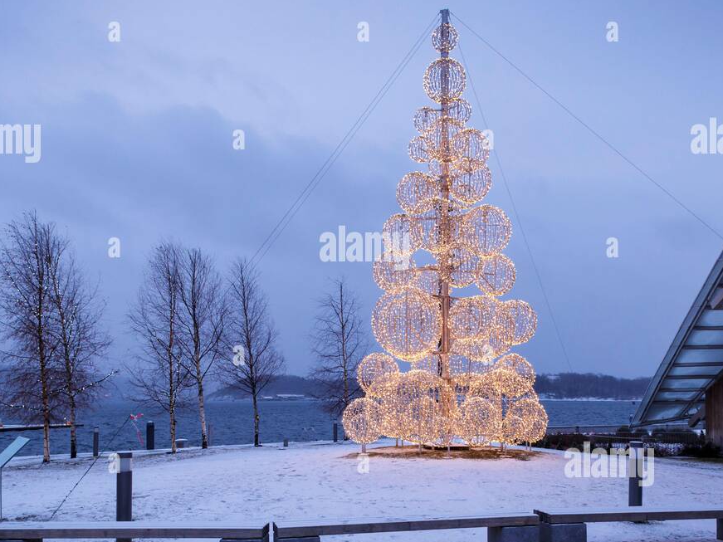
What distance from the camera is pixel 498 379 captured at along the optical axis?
56.3 ft

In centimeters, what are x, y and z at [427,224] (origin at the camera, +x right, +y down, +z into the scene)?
(164, -115, 1851)

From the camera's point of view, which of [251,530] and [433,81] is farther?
[433,81]

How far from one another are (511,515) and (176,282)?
20.7 metres

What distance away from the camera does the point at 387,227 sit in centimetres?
1827

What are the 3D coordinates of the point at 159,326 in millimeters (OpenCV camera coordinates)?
(-7225, 1992, 26852)

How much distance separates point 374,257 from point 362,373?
2.82 meters

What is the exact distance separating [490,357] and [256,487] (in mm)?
7510

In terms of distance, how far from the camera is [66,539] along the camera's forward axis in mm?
8069

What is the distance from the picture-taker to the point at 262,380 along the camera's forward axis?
28868 millimetres

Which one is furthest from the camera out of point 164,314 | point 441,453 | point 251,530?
point 164,314

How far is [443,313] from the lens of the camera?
18.3 m

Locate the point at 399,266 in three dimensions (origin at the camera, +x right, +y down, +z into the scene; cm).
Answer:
(93, -12, 1821)

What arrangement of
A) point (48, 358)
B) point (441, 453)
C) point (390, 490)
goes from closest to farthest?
1. point (390, 490)
2. point (441, 453)
3. point (48, 358)

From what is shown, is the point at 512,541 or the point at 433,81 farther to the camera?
the point at 433,81

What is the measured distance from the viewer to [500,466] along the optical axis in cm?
1519

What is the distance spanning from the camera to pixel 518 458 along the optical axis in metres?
17.1

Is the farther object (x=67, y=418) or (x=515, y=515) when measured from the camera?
(x=67, y=418)

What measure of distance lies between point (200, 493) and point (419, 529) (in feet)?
19.9

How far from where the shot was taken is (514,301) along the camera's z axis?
1818 centimetres

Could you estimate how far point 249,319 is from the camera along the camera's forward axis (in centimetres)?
2917

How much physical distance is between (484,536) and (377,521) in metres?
1.76

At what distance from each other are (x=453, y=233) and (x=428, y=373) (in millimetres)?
3528
